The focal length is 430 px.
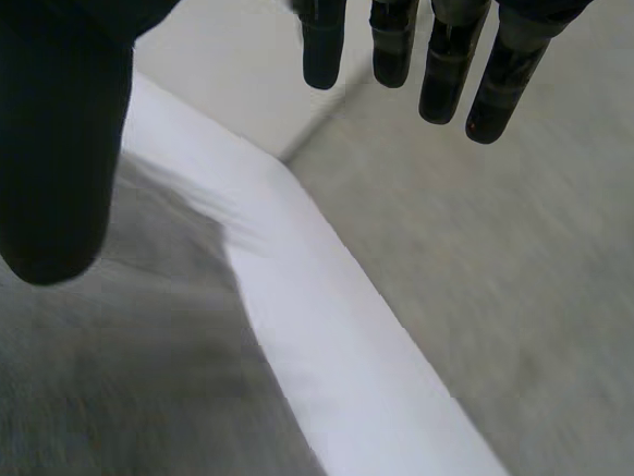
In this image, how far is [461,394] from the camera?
603mm

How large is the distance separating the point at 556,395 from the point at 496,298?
0.142 meters

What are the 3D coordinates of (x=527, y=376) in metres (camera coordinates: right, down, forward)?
(0.275, 0.181, 0.565)

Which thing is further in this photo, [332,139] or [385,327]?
[332,139]

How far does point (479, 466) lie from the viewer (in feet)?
1.690

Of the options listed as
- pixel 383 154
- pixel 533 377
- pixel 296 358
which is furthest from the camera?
pixel 383 154

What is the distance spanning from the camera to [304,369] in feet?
1.319

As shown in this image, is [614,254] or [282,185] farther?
[282,185]

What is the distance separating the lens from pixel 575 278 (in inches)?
22.33

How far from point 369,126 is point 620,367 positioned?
56.7 cm

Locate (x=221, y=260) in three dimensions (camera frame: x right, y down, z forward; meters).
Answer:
(-0.095, 0.023, 0.428)

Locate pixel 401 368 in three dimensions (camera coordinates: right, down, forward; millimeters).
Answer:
(109, 170, 561)

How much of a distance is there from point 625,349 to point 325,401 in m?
0.381

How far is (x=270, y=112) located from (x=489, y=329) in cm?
52.0

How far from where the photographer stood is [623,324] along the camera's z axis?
523 millimetres

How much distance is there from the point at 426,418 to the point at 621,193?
0.387m

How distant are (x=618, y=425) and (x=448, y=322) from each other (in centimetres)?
22.9

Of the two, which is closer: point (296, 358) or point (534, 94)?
point (296, 358)

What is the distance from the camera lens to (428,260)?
0.693 metres

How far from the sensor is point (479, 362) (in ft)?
1.979

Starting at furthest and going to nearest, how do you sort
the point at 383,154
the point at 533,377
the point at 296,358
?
the point at 383,154, the point at 533,377, the point at 296,358

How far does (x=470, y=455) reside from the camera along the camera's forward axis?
20.39 inches

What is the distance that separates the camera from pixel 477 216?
26.37 inches
